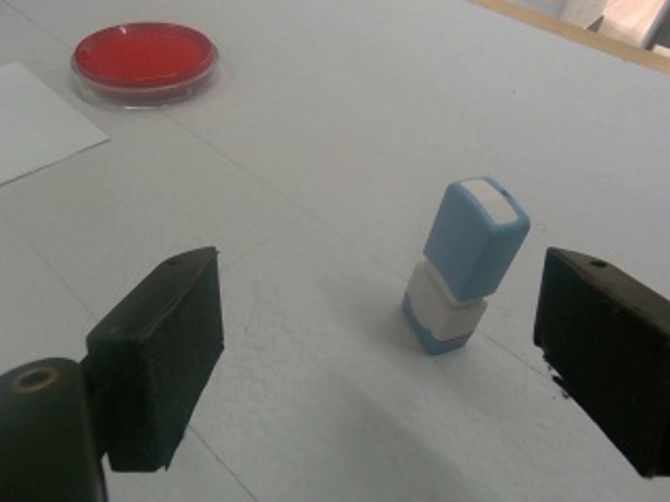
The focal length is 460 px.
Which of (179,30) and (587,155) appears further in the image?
(179,30)

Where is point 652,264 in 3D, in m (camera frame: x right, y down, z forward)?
(0.142, 0.006, 0.201)

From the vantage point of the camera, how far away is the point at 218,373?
0.15 metres

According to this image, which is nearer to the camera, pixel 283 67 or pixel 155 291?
pixel 155 291

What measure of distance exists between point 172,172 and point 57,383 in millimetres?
166

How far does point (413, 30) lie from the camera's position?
348 mm

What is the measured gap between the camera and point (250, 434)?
13.7 centimetres

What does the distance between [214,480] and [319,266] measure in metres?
0.09

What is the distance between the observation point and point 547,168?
24.2 cm

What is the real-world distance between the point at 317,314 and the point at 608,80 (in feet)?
0.96

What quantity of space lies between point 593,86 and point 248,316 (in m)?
0.29

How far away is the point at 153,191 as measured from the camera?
204 millimetres

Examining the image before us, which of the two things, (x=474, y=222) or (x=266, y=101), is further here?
(x=266, y=101)

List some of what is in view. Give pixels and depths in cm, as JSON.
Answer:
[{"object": "upright blue-and-white stamp", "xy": [465, 264], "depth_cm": 12.9}, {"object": "table", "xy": [336, 126], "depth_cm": 25.1}]

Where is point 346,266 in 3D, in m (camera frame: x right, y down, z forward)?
(0.005, 0.006, 0.184)

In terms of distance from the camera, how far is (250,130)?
242 mm

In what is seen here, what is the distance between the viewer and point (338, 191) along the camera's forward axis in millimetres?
214

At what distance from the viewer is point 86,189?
0.661 ft
